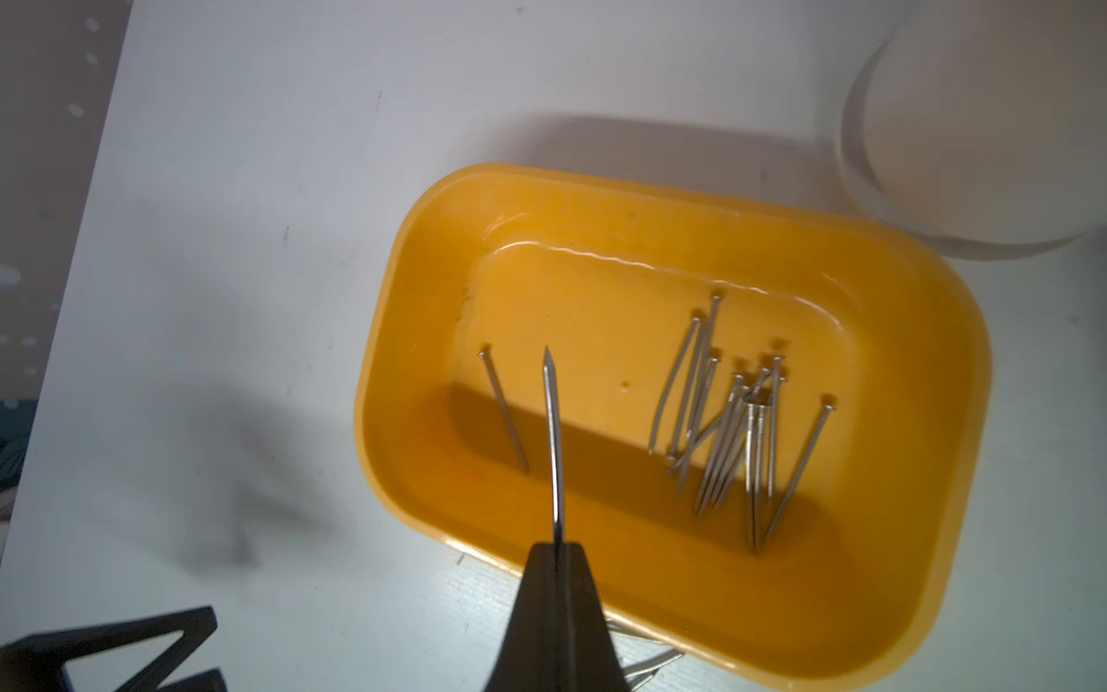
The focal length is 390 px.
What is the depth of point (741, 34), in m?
0.220
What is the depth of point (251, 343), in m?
0.291
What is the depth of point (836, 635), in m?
0.149
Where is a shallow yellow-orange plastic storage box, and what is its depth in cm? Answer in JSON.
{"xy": [532, 260], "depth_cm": 23.7}
